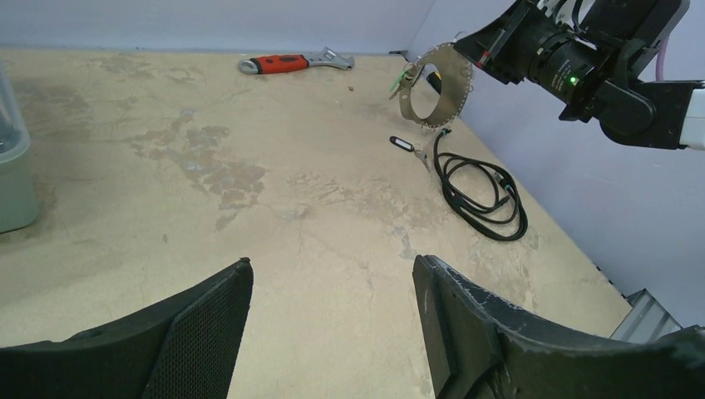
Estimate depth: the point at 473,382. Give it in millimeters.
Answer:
81 mm.
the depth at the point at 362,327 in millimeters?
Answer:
398 mm.
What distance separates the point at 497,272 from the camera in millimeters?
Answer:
533 mm.
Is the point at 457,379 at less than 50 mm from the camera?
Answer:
Nope.
